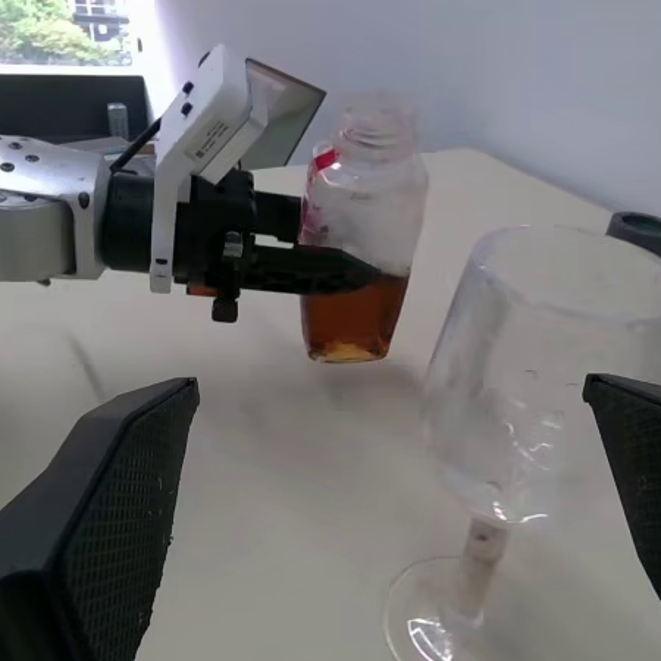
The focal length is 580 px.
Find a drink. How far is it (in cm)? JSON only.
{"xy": [347, 326], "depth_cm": 33.6}
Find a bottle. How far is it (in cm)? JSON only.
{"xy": [366, 182], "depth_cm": 28.2}
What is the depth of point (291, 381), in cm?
37.1
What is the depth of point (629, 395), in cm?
9.1
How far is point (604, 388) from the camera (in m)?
0.100
